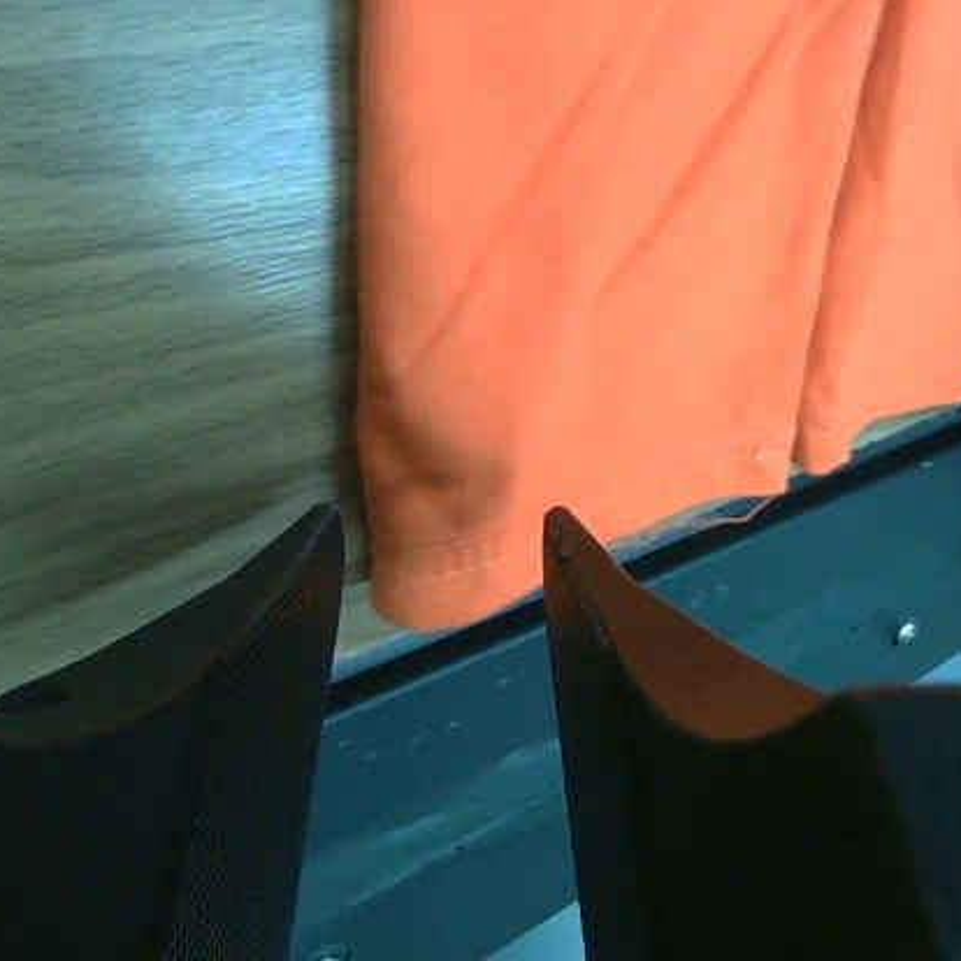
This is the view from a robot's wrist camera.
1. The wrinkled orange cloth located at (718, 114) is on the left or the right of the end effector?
right
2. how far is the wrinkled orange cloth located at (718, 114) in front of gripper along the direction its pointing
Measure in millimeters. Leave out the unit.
71
